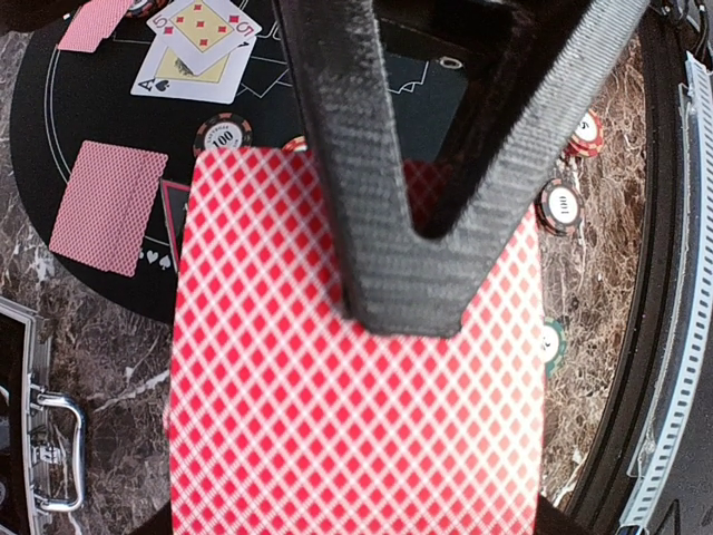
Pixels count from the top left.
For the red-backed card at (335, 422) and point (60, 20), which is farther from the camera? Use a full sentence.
Depth comparison of the red-backed card at (335, 422) and point (60, 20): the farther is point (60, 20).
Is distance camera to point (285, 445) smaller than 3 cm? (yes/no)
no
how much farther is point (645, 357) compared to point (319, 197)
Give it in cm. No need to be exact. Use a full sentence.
Compared with point (319, 197), point (645, 357) is farther from the lens by 19 cm.
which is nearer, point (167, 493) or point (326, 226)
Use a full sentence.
Weighing point (167, 493) against point (326, 226) for camera distance, the nearer is point (326, 226).
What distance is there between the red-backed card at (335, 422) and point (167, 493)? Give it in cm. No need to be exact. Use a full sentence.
The distance of the red-backed card at (335, 422) from point (167, 493) is about 26 cm.
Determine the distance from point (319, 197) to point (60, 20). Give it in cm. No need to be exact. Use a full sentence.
Point (60, 20) lies at a distance from point (319, 197) of about 40 cm.
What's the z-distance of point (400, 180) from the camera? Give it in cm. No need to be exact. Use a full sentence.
Relative to the camera, point (400, 180) sits at a depth of 5 cm.
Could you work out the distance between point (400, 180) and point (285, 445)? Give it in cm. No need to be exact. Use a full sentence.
The segment joining point (400, 180) and point (285, 445) has a length of 4 cm.
